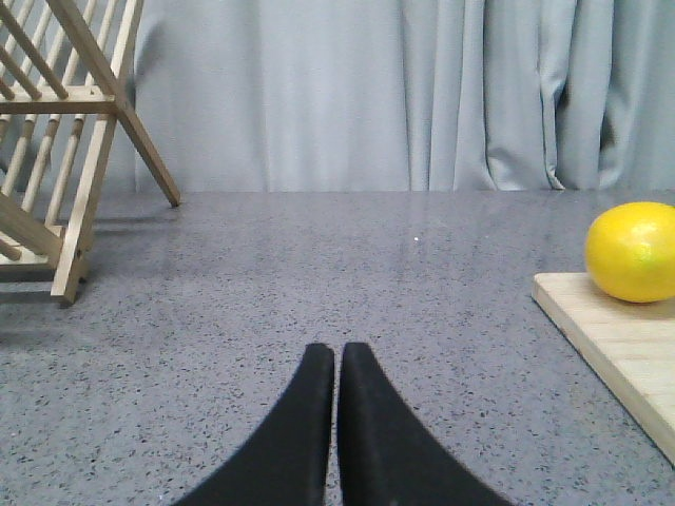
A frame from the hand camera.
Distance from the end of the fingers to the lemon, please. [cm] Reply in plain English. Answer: About 26.0 cm.
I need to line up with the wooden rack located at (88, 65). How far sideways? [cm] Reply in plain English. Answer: From here, 19.3 cm to the left.
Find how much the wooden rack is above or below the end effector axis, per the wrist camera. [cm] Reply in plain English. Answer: It's 4.9 cm up.
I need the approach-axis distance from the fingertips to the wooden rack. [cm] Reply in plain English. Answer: Approximately 34.0 cm.
